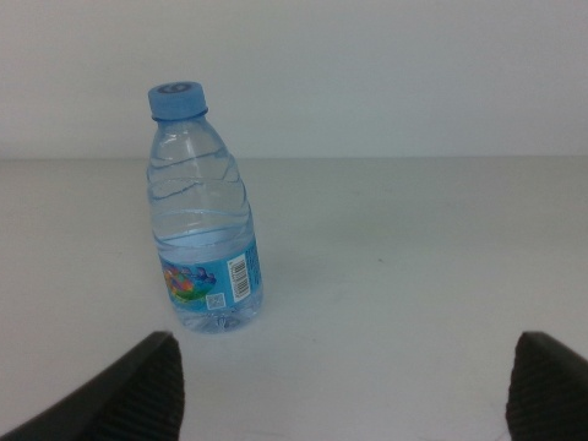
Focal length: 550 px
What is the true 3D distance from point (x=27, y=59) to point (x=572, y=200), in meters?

0.610 m

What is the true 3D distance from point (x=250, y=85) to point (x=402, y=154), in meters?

0.190 m

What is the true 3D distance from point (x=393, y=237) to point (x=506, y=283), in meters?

0.106 m

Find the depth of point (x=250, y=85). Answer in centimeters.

62.2 cm, roughly.

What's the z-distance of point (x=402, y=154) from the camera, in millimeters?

Its depth is about 635 mm.

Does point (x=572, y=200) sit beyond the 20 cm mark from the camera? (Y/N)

Y

